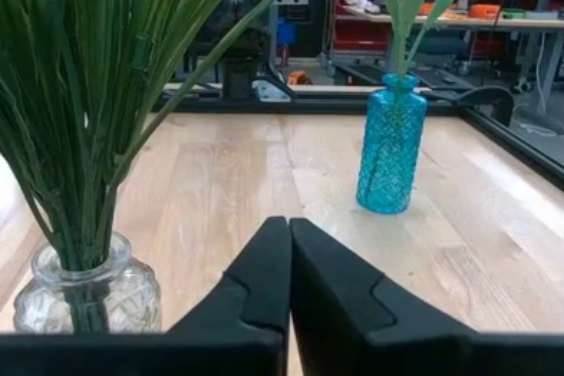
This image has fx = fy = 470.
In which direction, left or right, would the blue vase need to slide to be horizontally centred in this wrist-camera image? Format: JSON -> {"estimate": "left"}
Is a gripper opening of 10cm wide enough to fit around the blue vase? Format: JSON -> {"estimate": true}
